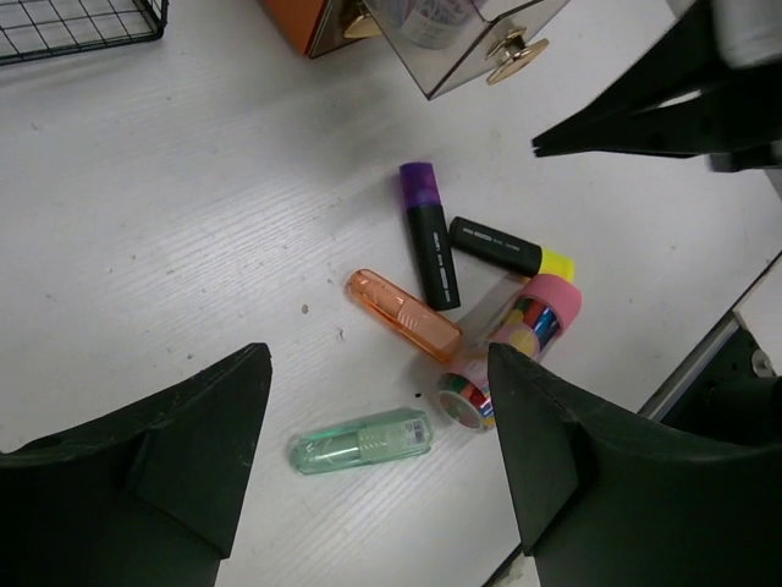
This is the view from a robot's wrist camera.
1. is the purple highlighter at pixel 419,184 too far away for the fingertips if they can only reach 40 cm?
no
2. In image coordinates, must the orange highlighter at pixel 389,302 move up or down to reach the purple highlighter at pixel 419,184?
up
3. What should the robot do to move the purple highlighter at pixel 419,184 to where the green highlighter at pixel 395,434 is? Give the distances along the camera's left/right, up/down and forward/back. Measure in centimetres.
left 1.7 cm, then down 16.1 cm, then back 4.5 cm
